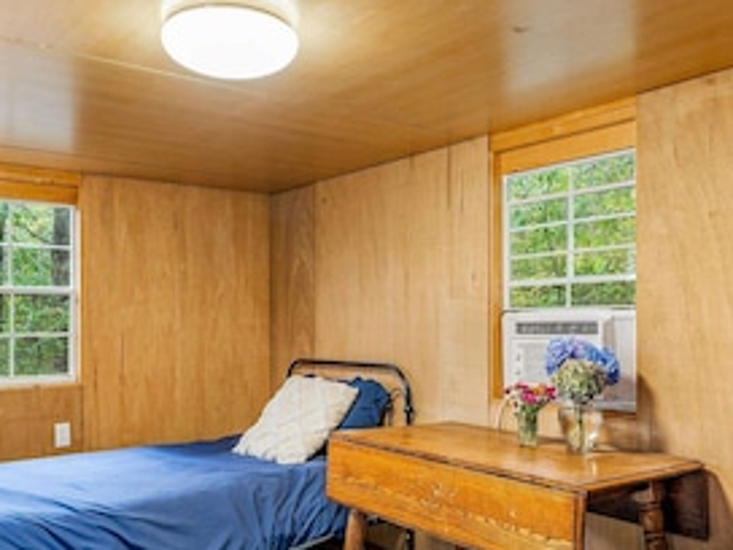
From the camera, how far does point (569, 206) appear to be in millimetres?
3218

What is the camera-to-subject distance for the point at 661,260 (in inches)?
111

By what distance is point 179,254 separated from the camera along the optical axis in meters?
4.56

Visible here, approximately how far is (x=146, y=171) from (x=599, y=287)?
98.8 inches

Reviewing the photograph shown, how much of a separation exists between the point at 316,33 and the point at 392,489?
1649 millimetres

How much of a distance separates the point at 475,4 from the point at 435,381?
2.06 m

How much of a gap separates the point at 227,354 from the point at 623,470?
284 cm

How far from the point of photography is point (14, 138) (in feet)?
11.5

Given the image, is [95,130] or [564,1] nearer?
[564,1]

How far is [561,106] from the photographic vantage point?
3059 millimetres

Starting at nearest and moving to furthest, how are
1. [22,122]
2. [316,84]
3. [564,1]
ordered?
[564,1] < [316,84] < [22,122]

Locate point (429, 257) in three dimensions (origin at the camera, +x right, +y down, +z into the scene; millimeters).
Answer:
(303, -79, 3756)

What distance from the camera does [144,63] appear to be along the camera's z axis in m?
2.50

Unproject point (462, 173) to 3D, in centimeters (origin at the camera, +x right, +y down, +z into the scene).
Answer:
(44, -47, 361)

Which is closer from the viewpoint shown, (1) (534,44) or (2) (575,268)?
(1) (534,44)

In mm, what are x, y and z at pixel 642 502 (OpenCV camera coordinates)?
(898, 749, 2495)

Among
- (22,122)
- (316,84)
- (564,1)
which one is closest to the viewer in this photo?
(564,1)

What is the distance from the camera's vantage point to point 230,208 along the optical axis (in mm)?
4774

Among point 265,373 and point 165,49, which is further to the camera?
point 265,373

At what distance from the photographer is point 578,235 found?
3.19m

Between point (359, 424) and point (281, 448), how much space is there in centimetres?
41

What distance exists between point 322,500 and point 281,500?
20cm

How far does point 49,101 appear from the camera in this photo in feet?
9.56
